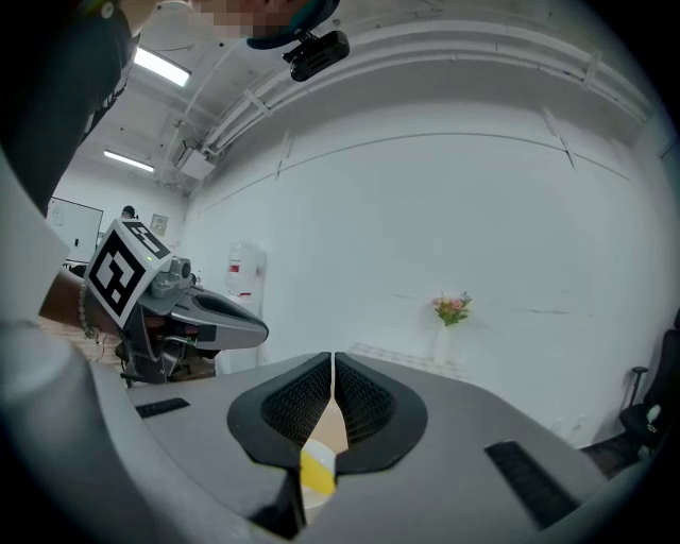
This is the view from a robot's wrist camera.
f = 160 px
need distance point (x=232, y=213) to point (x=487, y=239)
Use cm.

~244.4 centimeters

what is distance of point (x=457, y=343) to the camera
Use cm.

~64.9 centimeters

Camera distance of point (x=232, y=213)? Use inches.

~68.6 inches

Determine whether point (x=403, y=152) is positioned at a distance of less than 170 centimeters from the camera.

Yes

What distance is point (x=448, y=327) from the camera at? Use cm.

~63.0 centimeters

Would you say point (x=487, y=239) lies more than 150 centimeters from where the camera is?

No

